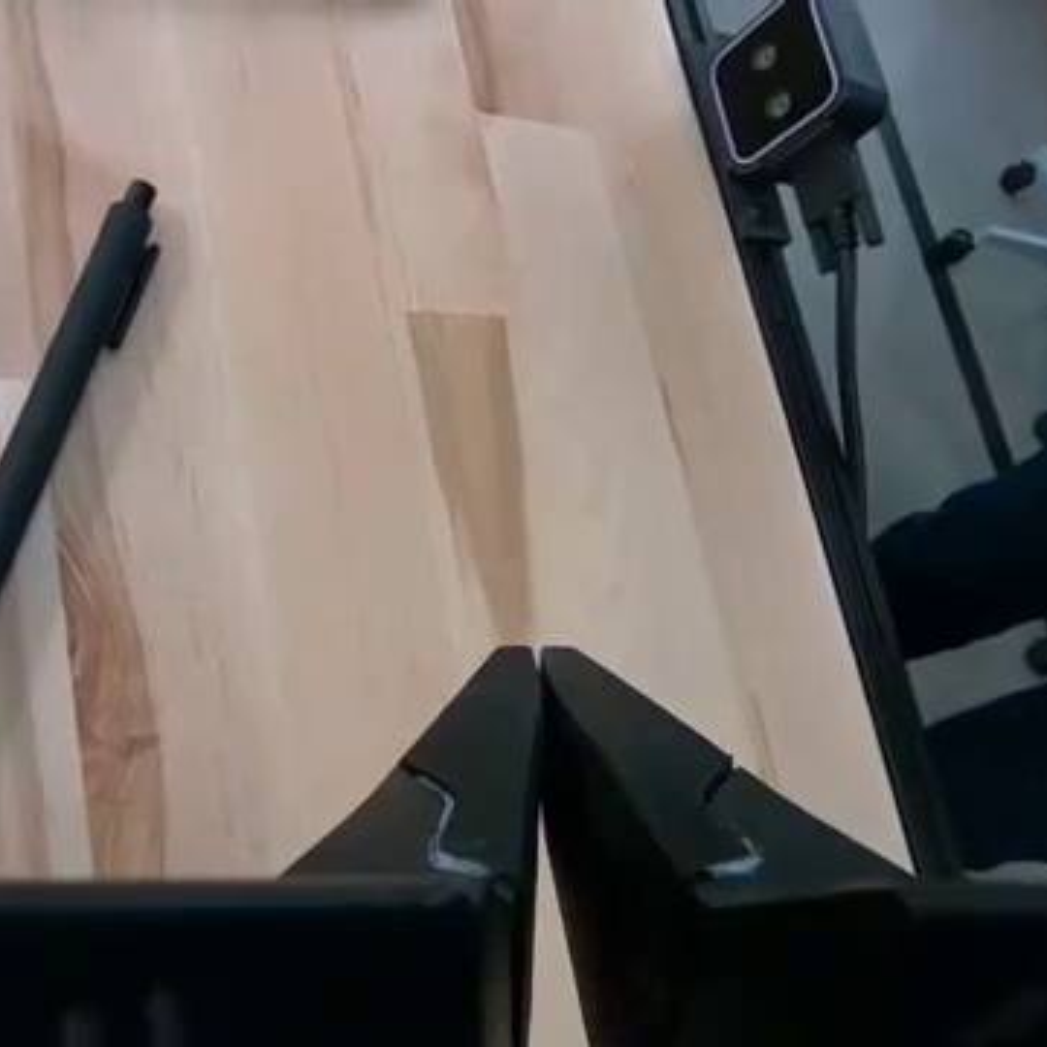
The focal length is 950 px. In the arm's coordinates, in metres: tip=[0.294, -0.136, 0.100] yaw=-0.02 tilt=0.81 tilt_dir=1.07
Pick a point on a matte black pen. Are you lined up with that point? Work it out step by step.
Matte black pen: pixel (10, 498)
Going straight down, the gripper lands at: (289, 781)
Offset right in the image ≈ -0.064 m
Offset up in the image ≈ 0.054 m
Image right, in the arm's axes = (cos(yaw), sin(yaw)) = (cos(-0.02), sin(-0.02)) = (1.000, -0.020)
Image up, in the arm's axes = (-sin(yaw), cos(yaw)) = (0.020, 1.000)
Move = offset right * image right + offset up * image up = -0.064 * (1.000, -0.020) + 0.054 * (0.020, 1.000) = (-0.063, 0.055) m
New position = tip + move = (0.294, -0.136) + (-0.063, 0.055) = (0.231, -0.081) m
Distance to move = sqrt((-0.063)^2 + 0.055^2) = 0.084 m
Lined up (within 0.02 m)? 0.084 >= 0.02, so no
